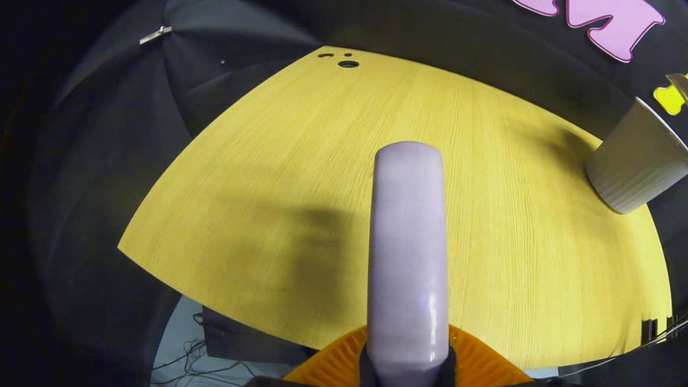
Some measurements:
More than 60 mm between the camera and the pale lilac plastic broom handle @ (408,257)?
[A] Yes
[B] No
[A] Yes

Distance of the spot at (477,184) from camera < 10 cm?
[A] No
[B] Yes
[A] No

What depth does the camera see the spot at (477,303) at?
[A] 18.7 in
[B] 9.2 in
[B] 9.2 in

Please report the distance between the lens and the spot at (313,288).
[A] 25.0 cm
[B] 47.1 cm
[A] 25.0 cm

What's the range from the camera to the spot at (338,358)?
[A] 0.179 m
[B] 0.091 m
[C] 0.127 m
[B] 0.091 m

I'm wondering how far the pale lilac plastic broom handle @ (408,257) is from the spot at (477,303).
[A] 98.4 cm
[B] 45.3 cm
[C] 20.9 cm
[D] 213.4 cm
[C] 20.9 cm

